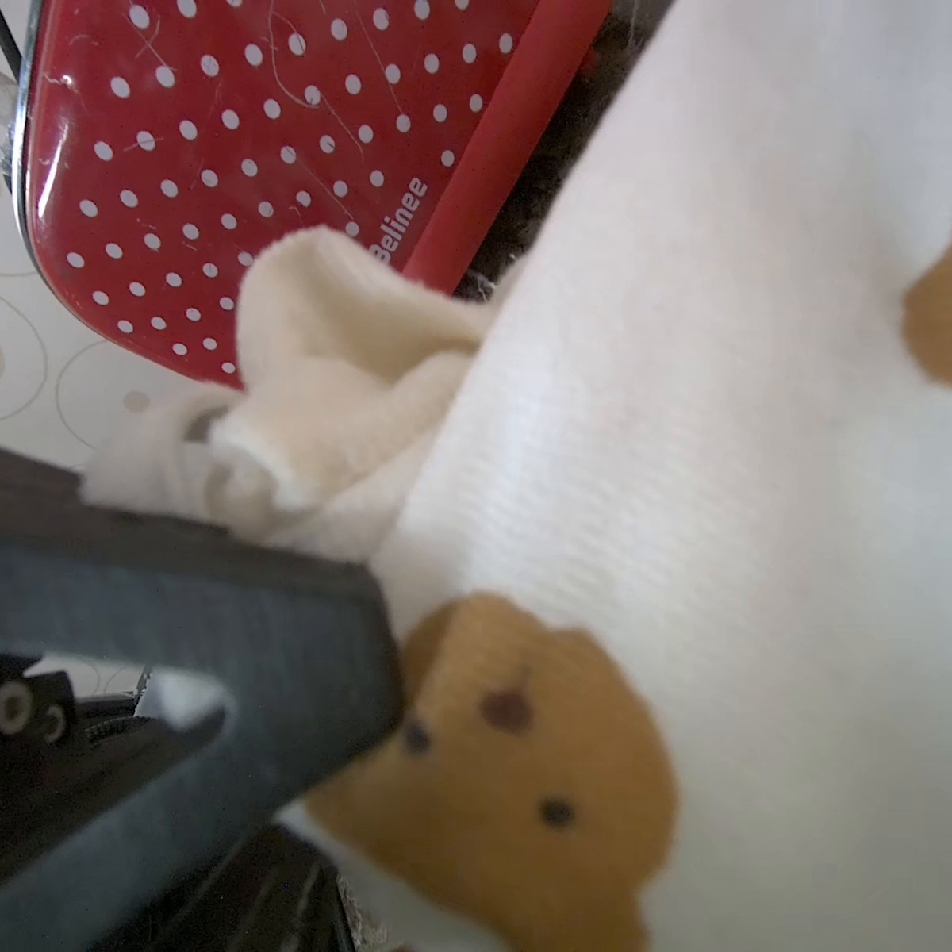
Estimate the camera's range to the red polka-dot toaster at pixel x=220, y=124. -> 215 mm
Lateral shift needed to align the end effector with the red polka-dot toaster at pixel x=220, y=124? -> left: 106 mm
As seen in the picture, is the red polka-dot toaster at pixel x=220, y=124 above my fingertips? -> yes
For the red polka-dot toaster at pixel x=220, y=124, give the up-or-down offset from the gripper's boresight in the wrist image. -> up: 110 mm
